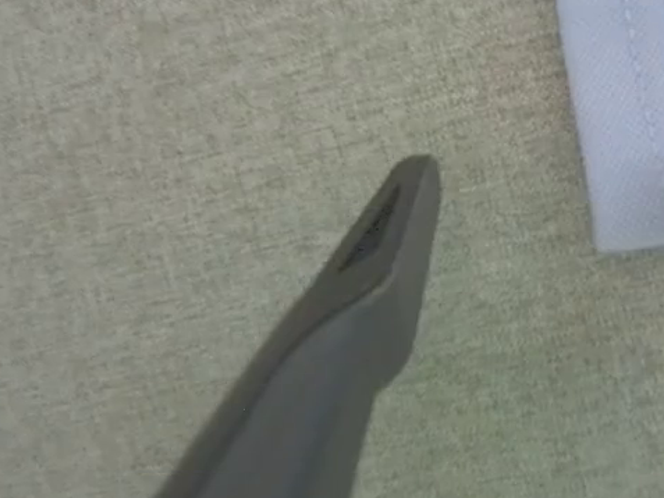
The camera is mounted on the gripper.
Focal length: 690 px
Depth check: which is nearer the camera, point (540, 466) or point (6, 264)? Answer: Point (540, 466)
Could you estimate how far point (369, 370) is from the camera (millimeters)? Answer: 84 mm
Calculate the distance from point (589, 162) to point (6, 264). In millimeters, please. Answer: 122 mm
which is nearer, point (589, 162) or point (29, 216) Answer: Point (589, 162)
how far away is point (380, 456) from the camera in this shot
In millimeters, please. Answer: 141 mm
